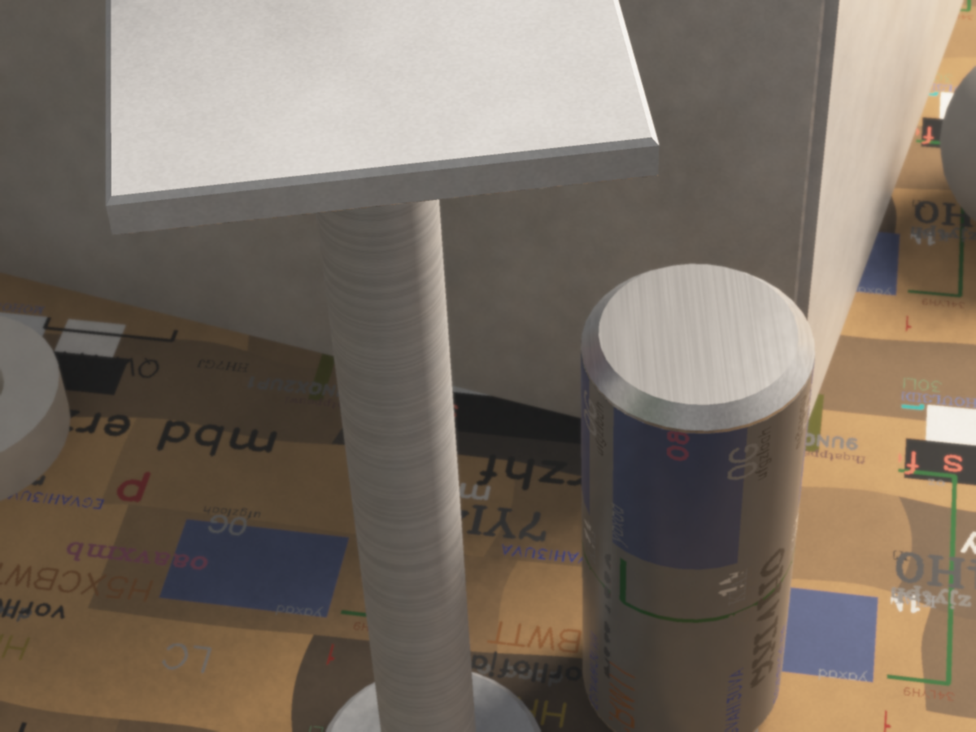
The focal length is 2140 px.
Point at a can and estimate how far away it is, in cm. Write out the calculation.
Location: (690, 496)
Endpoints: (581, 498), (799, 498)
Span in the image = 799 - 581 = 218 px
True span ~ 5.2 cm
Depth = focal length * true span / span in the image = 2140 * 5.2 / 218 = 51.0 cm
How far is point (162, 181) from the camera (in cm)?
32.8
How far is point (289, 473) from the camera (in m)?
0.64
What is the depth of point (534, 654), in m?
0.59
